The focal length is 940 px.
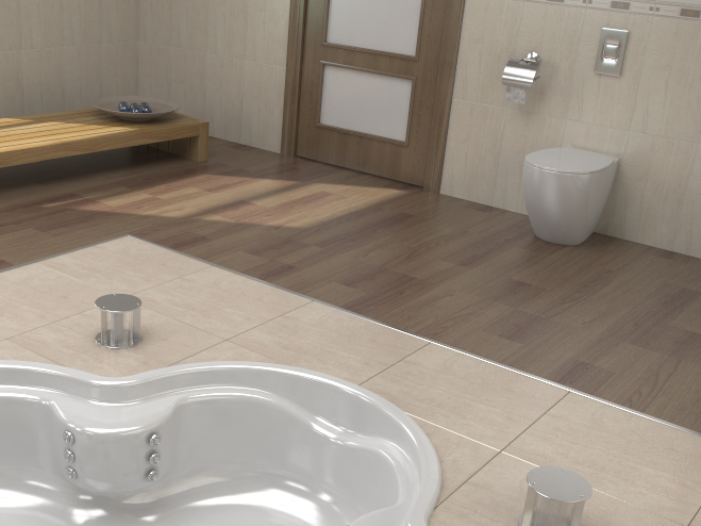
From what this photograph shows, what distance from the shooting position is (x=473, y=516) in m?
2.30

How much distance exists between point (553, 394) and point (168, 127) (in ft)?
9.38

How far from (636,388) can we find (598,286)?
91 cm

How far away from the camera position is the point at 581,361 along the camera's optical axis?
3.22 metres

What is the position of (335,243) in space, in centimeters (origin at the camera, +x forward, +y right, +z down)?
(415, -7, -9)

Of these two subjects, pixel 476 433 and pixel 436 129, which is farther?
pixel 436 129

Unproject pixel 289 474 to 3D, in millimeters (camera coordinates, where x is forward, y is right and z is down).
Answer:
(2941, -190, 665)

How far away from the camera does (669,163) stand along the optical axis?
438cm

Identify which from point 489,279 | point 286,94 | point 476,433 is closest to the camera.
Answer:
point 476,433

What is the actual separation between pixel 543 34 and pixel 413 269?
143cm

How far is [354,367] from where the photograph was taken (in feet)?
9.87

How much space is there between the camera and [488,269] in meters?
4.00

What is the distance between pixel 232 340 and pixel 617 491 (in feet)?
4.26

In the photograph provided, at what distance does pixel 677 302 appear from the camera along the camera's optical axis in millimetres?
3834

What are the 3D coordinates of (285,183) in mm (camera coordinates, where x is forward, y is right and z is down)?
(5002, -345, -419)

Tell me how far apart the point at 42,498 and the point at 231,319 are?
88 centimetres

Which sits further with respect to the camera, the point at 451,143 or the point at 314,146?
the point at 314,146

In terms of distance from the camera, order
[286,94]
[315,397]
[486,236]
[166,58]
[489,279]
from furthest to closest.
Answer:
1. [166,58]
2. [286,94]
3. [486,236]
4. [489,279]
5. [315,397]

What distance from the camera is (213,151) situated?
5.52m

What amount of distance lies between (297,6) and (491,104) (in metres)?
1.28

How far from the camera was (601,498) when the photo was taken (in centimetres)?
244

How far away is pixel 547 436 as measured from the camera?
2.72m

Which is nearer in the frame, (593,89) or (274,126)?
(593,89)
